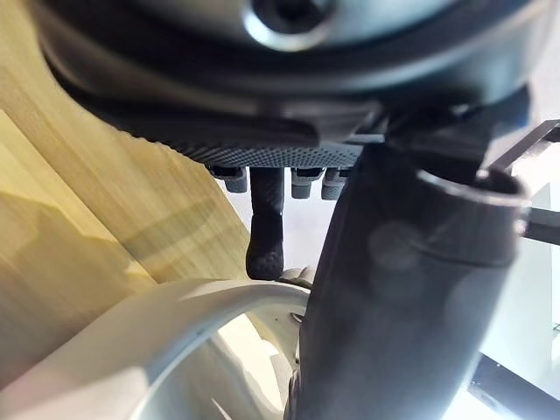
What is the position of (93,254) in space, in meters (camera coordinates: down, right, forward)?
(0.015, -0.098, 0.130)

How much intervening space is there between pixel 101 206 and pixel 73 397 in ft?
0.298

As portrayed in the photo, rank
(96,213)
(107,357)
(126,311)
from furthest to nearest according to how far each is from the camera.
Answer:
(96,213) → (126,311) → (107,357)

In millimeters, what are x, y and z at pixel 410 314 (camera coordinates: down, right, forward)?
(17, 23, 50)

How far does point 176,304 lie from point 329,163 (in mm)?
75

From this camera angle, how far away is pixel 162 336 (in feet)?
0.265

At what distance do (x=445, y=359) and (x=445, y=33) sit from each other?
57 mm

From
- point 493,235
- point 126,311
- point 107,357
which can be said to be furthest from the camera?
point 126,311

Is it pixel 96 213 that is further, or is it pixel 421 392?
pixel 96 213

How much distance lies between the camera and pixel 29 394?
66mm

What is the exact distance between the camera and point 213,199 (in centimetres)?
15.8

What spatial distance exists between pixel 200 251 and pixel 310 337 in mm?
112

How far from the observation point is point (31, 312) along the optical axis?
85 millimetres

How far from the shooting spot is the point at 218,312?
0.095 m

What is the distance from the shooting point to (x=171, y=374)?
0.411 feet

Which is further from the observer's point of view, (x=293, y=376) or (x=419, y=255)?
(x=293, y=376)

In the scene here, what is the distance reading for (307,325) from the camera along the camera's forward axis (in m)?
0.067

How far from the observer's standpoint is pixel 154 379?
7.1 cm

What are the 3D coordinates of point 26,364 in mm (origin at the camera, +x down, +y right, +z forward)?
(42, -78, 76)

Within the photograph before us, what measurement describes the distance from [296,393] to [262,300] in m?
0.038

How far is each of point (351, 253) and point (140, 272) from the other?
0.433 ft

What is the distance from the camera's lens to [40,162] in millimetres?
112
